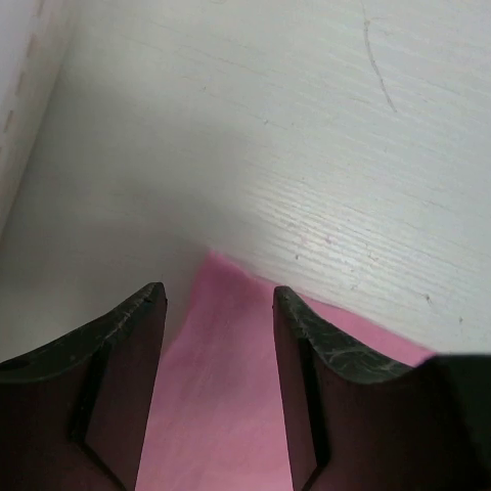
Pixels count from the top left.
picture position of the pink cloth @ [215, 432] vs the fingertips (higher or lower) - lower
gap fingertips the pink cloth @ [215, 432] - 3.0 in
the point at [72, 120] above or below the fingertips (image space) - above
